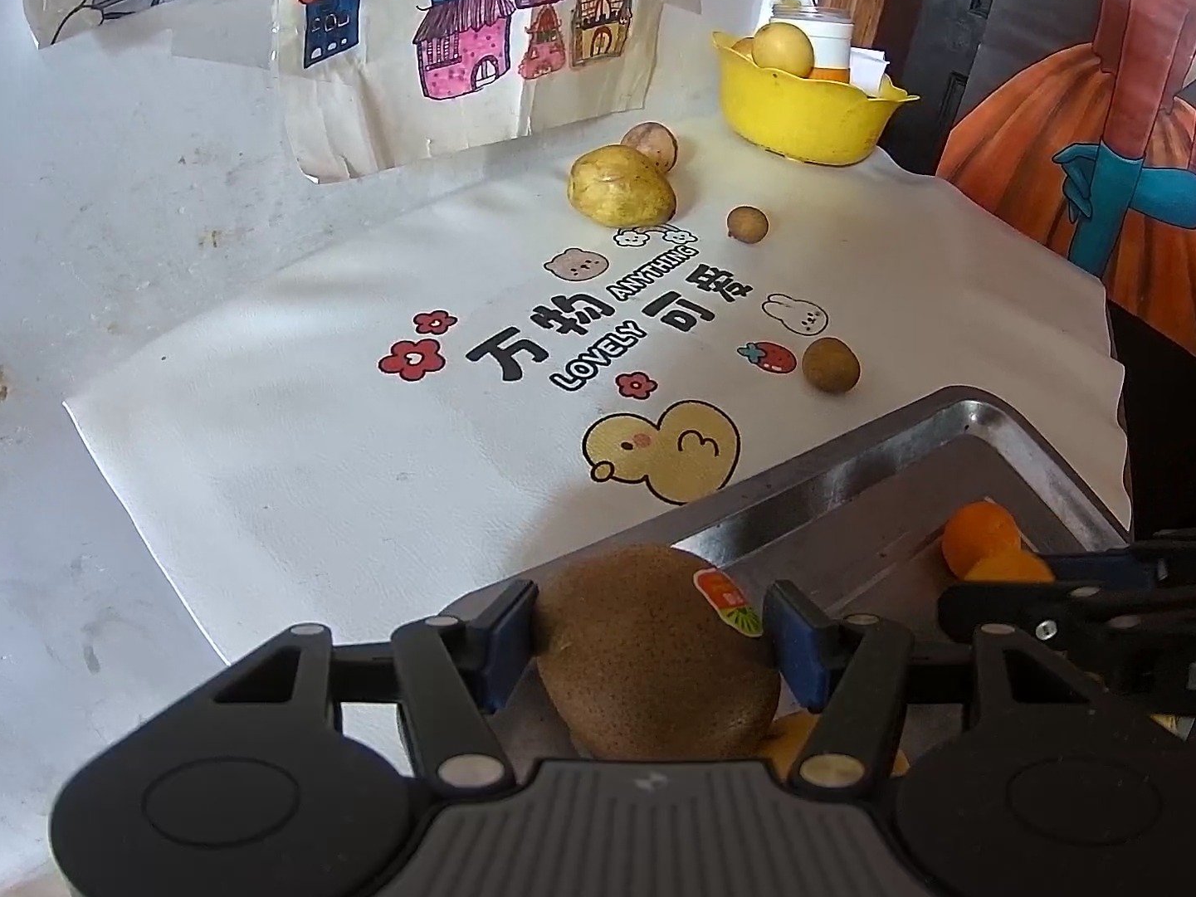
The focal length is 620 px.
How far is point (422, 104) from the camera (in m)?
0.328
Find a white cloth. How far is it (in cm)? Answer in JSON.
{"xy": [293, 480], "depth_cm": 21.5}
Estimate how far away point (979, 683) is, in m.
0.075
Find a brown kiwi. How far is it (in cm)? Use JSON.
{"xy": [643, 671], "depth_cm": 11.9}
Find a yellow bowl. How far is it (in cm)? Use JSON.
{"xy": [809, 120], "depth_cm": 50.2}
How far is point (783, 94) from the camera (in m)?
0.485
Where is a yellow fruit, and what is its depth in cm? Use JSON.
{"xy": [781, 46], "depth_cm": 44.9}
